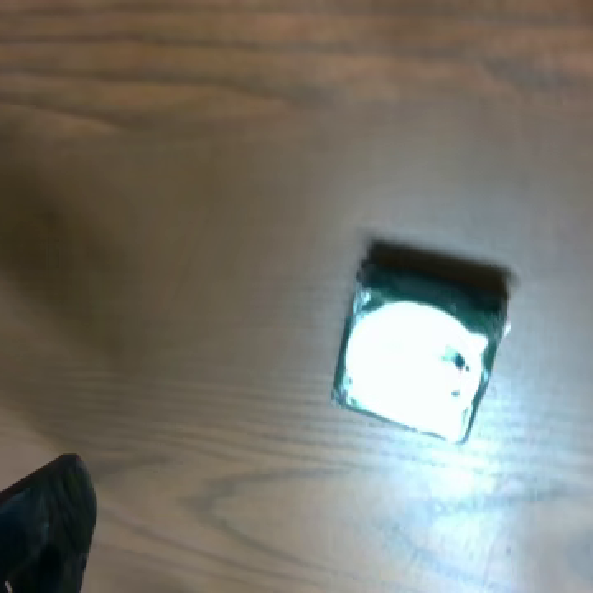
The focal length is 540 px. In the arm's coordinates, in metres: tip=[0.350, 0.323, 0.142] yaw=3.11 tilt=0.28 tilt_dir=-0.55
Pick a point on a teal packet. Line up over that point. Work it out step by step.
Teal packet: pixel (427, 313)
Going straight down, the gripper lands at: (428, 291)
Gap right in the image: about 0.000 m
Gap up in the image: about -0.009 m
Image right, in the arm's axes = (cos(yaw), sin(yaw)) = (cos(3.11), sin(3.11)) = (-1.000, 0.032)
Image up, in the arm's axes = (-sin(yaw), cos(yaw)) = (-0.032, -1.000)
Move = gap right * image right + gap up * image up = 0.000 * (-1.000, 0.032) + (-0.009) * (-0.032, -1.000) = (0.000, 0.009) m
New position = tip + move = (0.350, 0.323) + (0.000, 0.009) = (0.350, 0.332) m
Distance to move = sqrt(0.000^2 + 0.009^2) = 0.009 m
Already lined up (within 0.02 m)? 0.009 < 0.02, so yes
